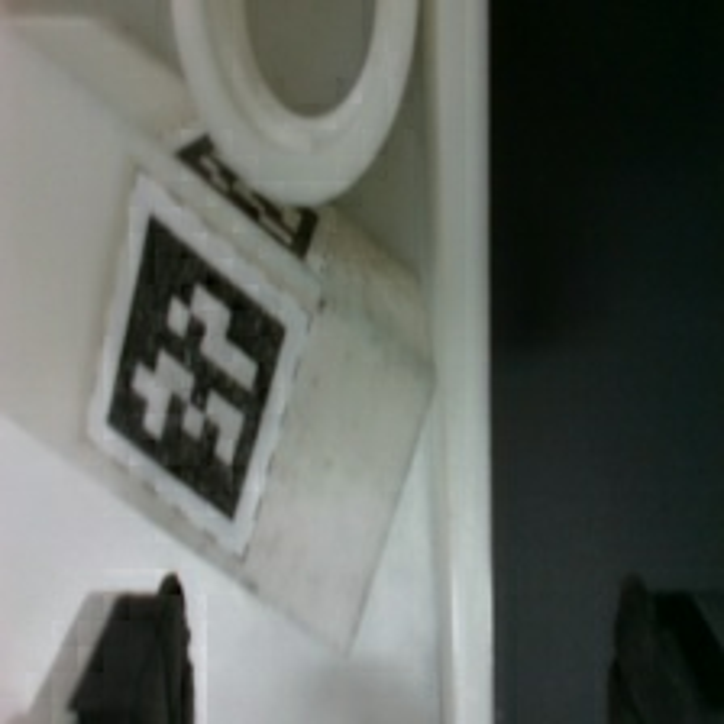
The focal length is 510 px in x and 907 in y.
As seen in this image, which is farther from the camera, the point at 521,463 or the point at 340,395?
the point at 521,463

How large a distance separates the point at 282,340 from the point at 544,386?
63 mm

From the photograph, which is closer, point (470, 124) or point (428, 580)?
point (470, 124)

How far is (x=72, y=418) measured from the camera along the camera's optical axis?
2.95 inches

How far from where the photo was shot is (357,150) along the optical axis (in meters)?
0.074

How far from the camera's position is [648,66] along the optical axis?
0.097 metres

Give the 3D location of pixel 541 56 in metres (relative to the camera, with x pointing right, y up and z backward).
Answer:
(0.033, 0.032, -0.096)

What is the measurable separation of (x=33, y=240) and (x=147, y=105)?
1.9cm

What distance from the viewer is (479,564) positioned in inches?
3.26

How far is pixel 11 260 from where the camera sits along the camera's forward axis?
7.1cm

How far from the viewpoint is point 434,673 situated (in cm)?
12.0

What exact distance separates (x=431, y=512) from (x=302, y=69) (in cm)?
5.8

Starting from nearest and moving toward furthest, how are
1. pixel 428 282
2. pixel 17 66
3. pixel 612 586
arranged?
pixel 17 66 → pixel 428 282 → pixel 612 586

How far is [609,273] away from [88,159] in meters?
0.094

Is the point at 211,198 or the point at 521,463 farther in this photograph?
the point at 521,463

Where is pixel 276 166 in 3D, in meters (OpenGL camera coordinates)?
(-0.013, 0.016, -0.075)

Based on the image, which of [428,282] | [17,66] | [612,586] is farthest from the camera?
[612,586]

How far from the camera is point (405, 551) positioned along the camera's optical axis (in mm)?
114

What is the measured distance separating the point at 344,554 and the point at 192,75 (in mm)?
45

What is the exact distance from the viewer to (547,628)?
12.0 centimetres

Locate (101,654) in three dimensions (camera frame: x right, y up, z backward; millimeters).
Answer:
(-35, -22, -69)

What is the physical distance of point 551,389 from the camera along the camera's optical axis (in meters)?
0.109

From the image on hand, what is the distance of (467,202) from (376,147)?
0.046 ft
